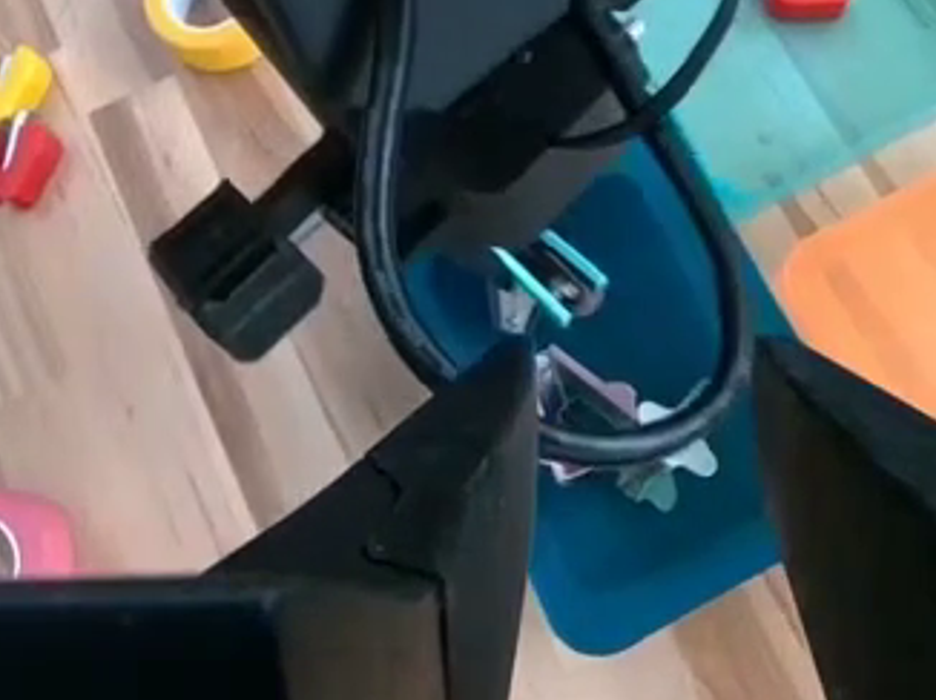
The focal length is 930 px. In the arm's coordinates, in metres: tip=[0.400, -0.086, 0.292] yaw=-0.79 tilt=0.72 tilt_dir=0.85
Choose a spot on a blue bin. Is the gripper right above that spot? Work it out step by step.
Blue bin: pixel (630, 560)
Spot straight below the gripper: (633, 506)
Offset right in the image: about -0.003 m
Offset up in the image: about -0.021 m
Image right, in the arm's axes = (cos(yaw), sin(yaw)) = (cos(-0.79), sin(-0.79)) = (0.704, -0.710)
Image up, in the arm's axes = (-sin(yaw), cos(yaw)) = (0.710, 0.704)
Move = offset right * image right + offset up * image up = -0.003 * (0.704, -0.710) + (-0.021) * (0.710, 0.704) = (-0.017, -0.013) m
New position = tip + move = (0.400, -0.086) + (-0.017, -0.013) = (0.383, -0.099) m
Length of the move = sqrt((-0.017)^2 + (-0.013)^2) = 0.021 m
Lined up (within 0.02 m)? 0.021 >= 0.02, so no
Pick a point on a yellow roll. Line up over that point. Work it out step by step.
Yellow roll: pixel (216, 50)
Spot straight below the gripper: (633, 506)
Offset right in the image: about -0.193 m
Offset up in the image: about 0.202 m
Image right, in the arm's axes = (cos(yaw), sin(yaw)) = (cos(-0.79), sin(-0.79)) = (0.704, -0.710)
Image up, in the arm's axes = (-sin(yaw), cos(yaw)) = (0.710, 0.704)
Move = offset right * image right + offset up * image up = -0.193 * (0.704, -0.710) + 0.202 * (0.710, 0.704) = (0.008, 0.279) m
New position = tip + move = (0.400, -0.086) + (0.008, 0.279) = (0.408, 0.193) m
Length of the move = sqrt(0.008^2 + 0.279^2) = 0.279 m
Lined up before the move (within 0.02 m)? 0.279 >= 0.02, so no
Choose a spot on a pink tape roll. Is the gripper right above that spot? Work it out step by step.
Pink tape roll: pixel (18, 514)
Spot straight below the gripper: (633, 506)
Offset right in the image: about -0.247 m
Offset up in the image: about -0.007 m
Image right, in the arm's axes = (cos(yaw), sin(yaw)) = (cos(-0.79), sin(-0.79)) = (0.704, -0.710)
Image up, in the arm's axes = (-sin(yaw), cos(yaw)) = (0.710, 0.704)
Move = offset right * image right + offset up * image up = -0.247 * (0.704, -0.710) + (-0.007) * (0.710, 0.704) = (-0.179, 0.170) m
New position = tip + move = (0.400, -0.086) + (-0.179, 0.170) = (0.221, 0.084) m
Length of the move = sqrt((-0.179)^2 + 0.170^2) = 0.247 m
Lined up (within 0.02 m)? 0.247 >= 0.02, so no
